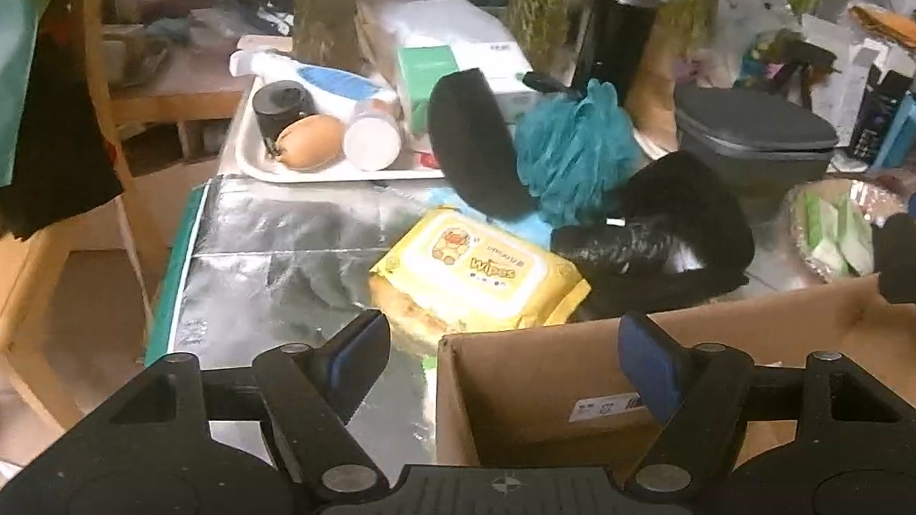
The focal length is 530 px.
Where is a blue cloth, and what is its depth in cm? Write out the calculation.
Pixel: (578, 150)
Endpoints: (553, 97), (601, 212)
Span in the image = sqrt((601 - 553)^2 + (212 - 97)^2) = 125 px
Actual span ≈ 10.2 cm
Distance from the camera = focal length * actual span / span in the image = 530 * 10.2 / 125 = 43.2 cm
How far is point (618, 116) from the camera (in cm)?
42.9
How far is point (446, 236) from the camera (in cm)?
38.7
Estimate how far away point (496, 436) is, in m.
0.213
